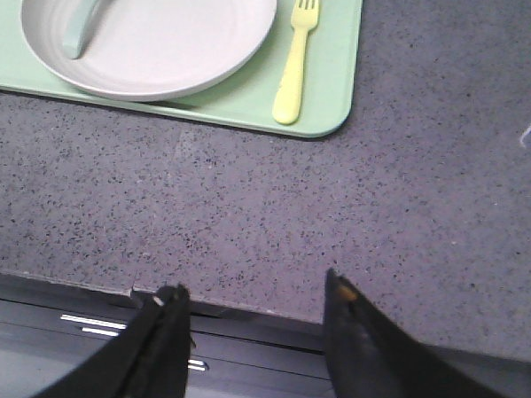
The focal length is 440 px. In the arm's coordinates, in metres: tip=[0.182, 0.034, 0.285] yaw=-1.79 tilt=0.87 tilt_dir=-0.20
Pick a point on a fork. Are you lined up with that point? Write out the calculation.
Fork: pixel (306, 8)
Going straight down, the gripper lands at: (262, 386)
Error right in the image ≈ 0.052 m
Error up in the image ≈ 0.336 m
Image right, in the arm's axes = (cos(yaw), sin(yaw)) = (cos(-1.79), sin(-1.79)) = (-0.217, -0.976)
Image up, in the arm's axes = (-sin(yaw), cos(yaw)) = (0.976, -0.217)
Move = error right × image right + error up × image up = 0.052 × (-0.217, -0.976) + 0.336 × (0.976, -0.217) = (0.317, -0.124) m
Goal = tip + move = (0.182, 0.034) + (0.317, -0.124) = (0.499, -0.090) m
Distance to move = √(0.317² + (-0.124)²) = 0.340 m
Lined up (within 0.02 m)? 0.340 ≥ 0.02, so no
